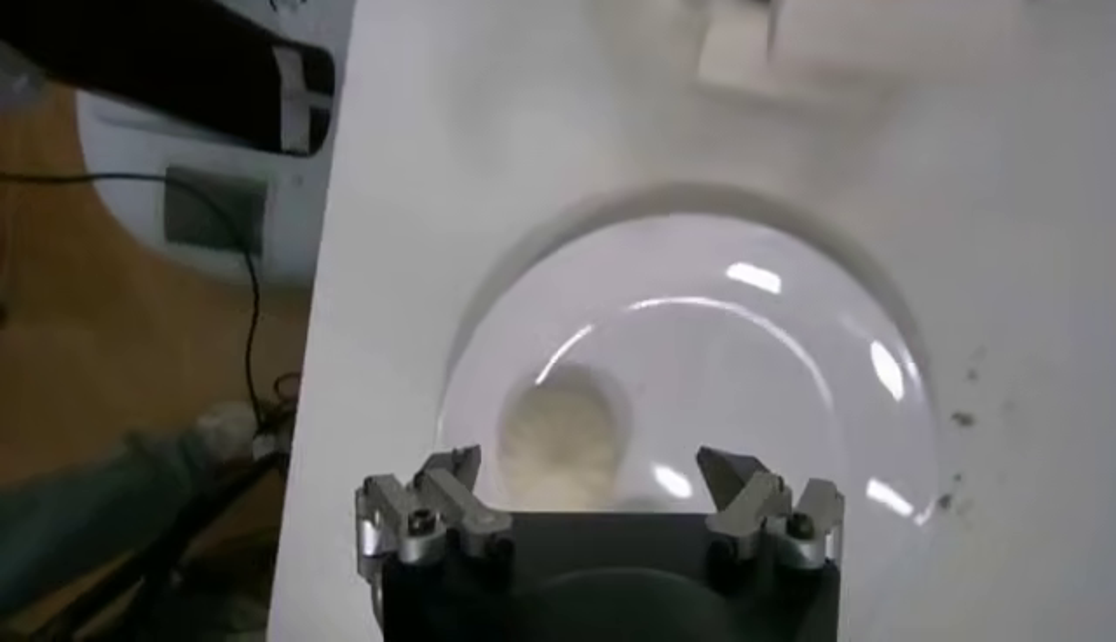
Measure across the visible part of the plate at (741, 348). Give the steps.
Real size ≈ 30.5 cm
Edges: (489, 311), (939, 482)
Size in pixels = √((939 - 489)² + (482 - 311)²) = 481 px
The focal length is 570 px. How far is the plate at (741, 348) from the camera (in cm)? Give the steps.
Depth = focal length · real size / size in pixels = 570 · 30.5 / 481 = 36.1 cm
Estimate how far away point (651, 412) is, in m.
0.378
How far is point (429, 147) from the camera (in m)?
0.381
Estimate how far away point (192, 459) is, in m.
1.045
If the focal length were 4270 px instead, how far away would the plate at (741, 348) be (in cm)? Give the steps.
Depth = focal length · real size / size in pixels = 4270 · 30.5 / 481 = 270.8 cm
